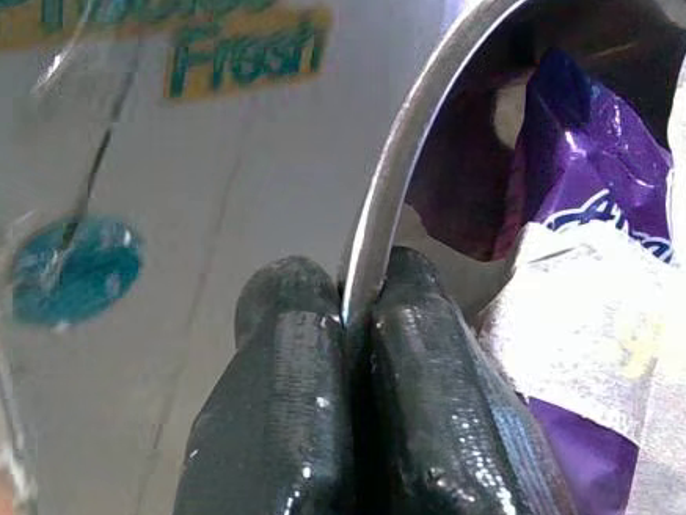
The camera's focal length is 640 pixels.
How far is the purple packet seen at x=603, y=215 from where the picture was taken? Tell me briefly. Roughly 0.122 meters.
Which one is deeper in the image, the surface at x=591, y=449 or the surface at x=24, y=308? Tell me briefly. The surface at x=24, y=308 is further away.
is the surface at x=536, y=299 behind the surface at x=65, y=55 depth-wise no
